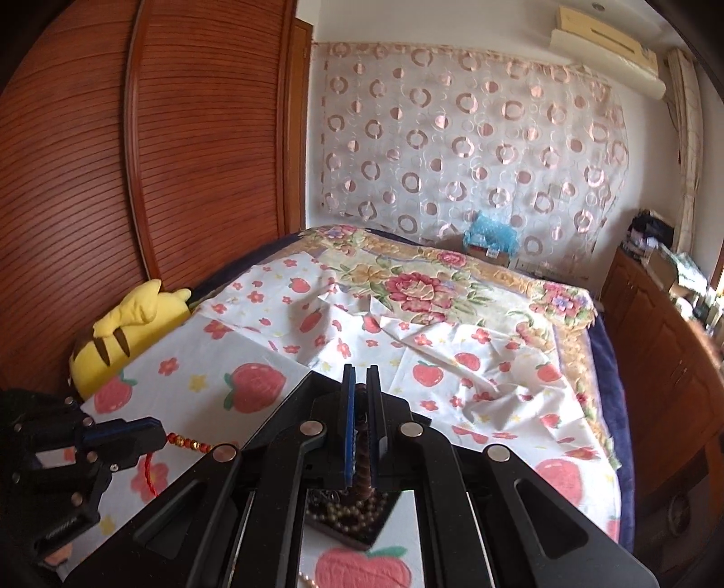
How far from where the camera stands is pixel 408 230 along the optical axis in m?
2.043

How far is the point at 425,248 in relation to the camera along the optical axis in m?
1.337

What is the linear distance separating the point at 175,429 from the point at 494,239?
194.5cm

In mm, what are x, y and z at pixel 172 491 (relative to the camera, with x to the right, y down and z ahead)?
(-47, 46, 45)

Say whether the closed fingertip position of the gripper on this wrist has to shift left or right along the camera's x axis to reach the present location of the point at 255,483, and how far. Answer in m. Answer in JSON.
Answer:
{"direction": "left", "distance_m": 0.031}

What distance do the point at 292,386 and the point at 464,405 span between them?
448 millimetres

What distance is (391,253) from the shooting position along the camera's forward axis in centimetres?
129.8

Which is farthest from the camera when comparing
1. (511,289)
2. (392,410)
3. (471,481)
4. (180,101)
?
(511,289)

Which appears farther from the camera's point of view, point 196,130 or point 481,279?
point 481,279

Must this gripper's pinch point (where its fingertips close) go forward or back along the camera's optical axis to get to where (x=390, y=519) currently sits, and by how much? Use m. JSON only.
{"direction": "forward", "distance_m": 0.067}

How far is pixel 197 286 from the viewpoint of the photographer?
924 mm

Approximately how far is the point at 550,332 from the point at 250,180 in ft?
4.384

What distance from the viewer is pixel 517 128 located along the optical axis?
1.325m

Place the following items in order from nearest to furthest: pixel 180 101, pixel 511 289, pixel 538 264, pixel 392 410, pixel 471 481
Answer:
pixel 471 481 < pixel 392 410 < pixel 180 101 < pixel 511 289 < pixel 538 264

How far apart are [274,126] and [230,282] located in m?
0.735

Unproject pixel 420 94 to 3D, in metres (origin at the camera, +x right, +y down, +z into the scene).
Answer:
(0.405, -1.425, 1.466)

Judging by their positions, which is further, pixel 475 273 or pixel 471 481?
pixel 475 273

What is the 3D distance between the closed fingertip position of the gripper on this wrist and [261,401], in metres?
0.222

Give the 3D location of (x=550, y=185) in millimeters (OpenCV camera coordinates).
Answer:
(1251, -789, 1410)

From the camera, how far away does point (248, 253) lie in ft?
3.672

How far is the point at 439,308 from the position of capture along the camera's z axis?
963 millimetres

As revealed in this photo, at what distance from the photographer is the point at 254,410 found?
0.287 meters

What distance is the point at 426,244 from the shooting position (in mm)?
2034

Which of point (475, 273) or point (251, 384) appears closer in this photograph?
point (251, 384)

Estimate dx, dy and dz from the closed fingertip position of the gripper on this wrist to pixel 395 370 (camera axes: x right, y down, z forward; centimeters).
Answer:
(8.6, 12.9, 55.7)

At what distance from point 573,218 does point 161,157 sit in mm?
2206

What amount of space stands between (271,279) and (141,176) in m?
0.584
